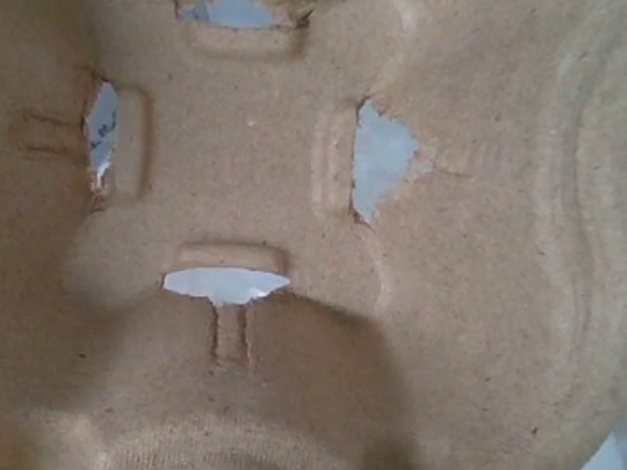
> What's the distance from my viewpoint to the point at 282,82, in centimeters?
11.8 cm.
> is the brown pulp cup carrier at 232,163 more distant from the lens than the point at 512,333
Yes.
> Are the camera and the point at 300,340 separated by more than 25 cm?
No.
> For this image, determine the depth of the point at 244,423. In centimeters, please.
8.6 cm.
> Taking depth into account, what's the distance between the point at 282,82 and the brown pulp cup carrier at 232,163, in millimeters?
15 mm.
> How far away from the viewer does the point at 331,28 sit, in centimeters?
11.5 cm.
